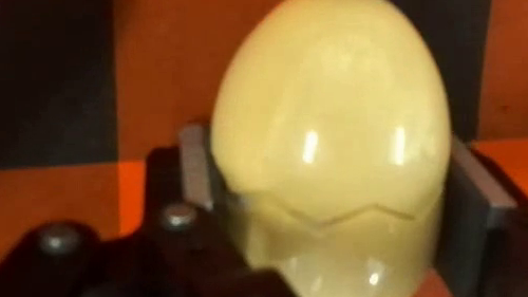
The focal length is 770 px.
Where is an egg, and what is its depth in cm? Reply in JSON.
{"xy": [328, 127], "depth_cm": 14.3}
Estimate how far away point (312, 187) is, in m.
0.14
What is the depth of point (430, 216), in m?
0.15
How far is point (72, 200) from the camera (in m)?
0.17
